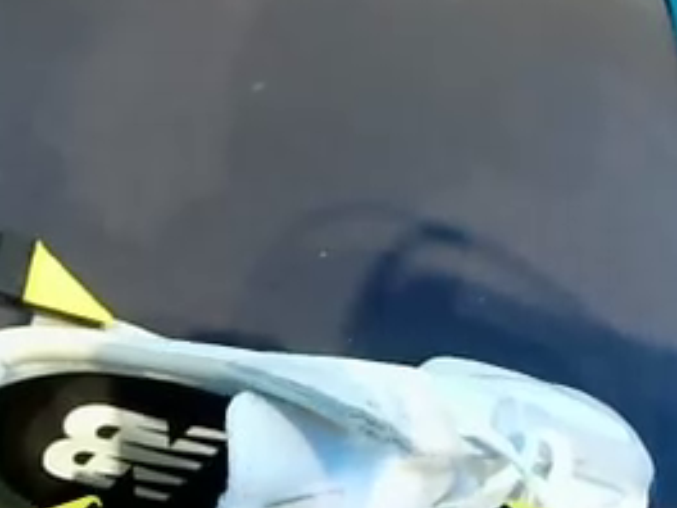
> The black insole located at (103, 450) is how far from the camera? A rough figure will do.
Approx. 15cm.
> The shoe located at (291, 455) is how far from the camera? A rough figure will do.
Approx. 11cm.
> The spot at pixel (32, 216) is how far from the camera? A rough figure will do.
Approx. 20cm.
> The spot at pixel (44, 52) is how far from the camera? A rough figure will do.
Approx. 22cm.
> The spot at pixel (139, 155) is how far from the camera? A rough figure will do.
Approx. 22cm.
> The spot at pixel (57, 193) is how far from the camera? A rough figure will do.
Approx. 21cm.
